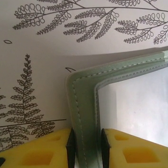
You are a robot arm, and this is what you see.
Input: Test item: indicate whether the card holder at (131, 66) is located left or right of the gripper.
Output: right
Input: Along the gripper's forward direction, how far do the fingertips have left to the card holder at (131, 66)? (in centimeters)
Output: 2.0
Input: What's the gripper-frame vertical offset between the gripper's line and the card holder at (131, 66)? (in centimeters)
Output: up: 3.0
